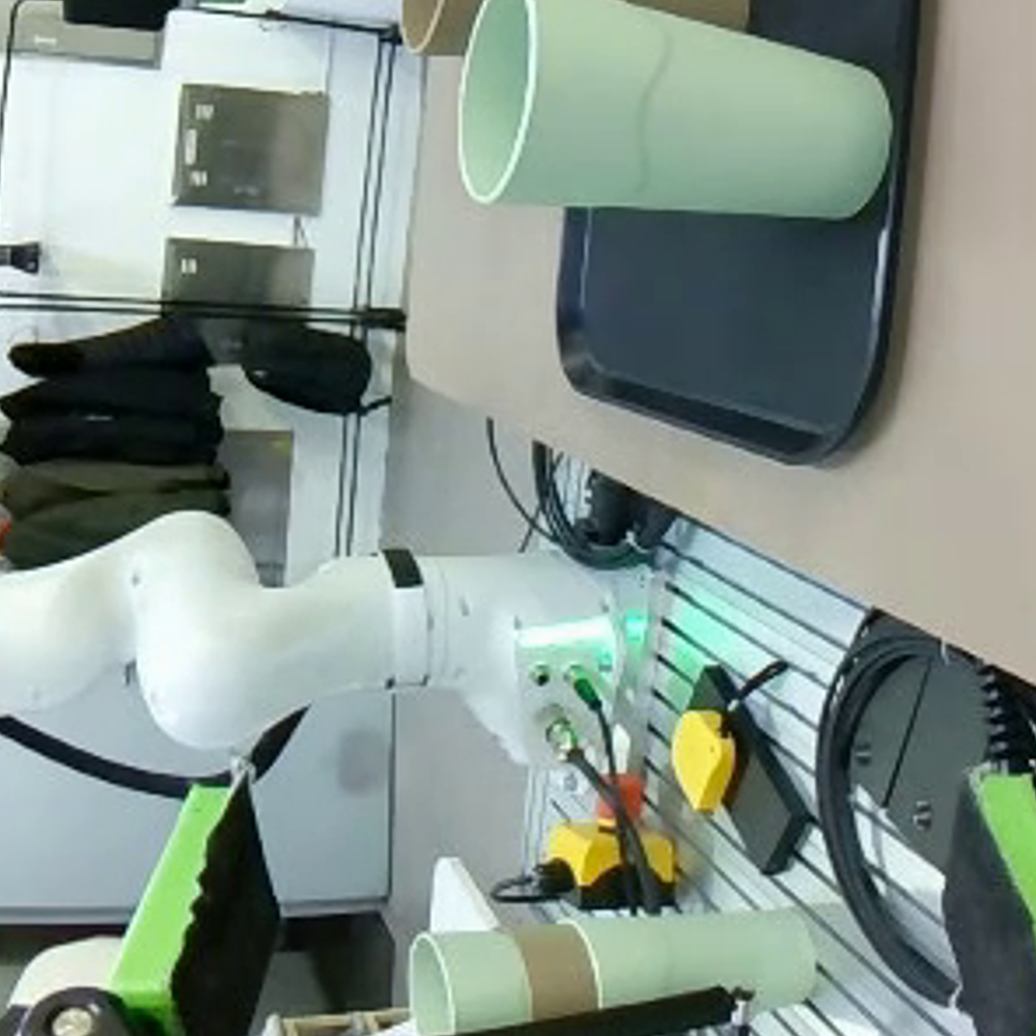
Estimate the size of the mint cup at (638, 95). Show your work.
Actual span: about 17.1 cm
Edges: (464, 87), (886, 108)
Apparent span = sqrt((886 - 464)^2 + (108 - 87)^2) = 423 px
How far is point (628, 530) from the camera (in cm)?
101.3
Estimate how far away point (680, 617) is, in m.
0.96
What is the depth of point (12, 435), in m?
3.82
